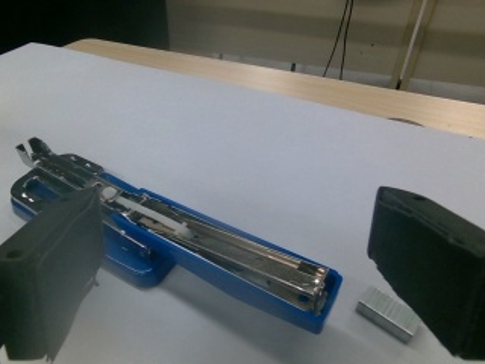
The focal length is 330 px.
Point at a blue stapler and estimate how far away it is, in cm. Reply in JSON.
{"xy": [161, 235], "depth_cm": 15.9}
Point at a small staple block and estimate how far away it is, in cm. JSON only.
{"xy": [387, 313], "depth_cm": 14.6}
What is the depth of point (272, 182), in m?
0.228
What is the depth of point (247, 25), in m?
1.402
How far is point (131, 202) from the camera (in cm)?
18.0
